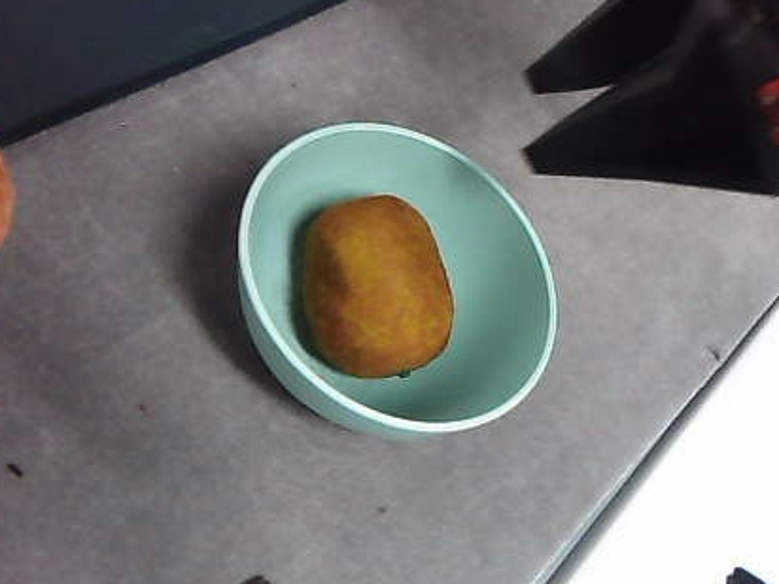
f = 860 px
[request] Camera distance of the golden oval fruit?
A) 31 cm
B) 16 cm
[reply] A
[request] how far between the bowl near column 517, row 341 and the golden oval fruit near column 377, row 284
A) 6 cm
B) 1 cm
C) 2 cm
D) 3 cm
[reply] A
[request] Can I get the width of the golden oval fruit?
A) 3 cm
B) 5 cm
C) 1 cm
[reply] B
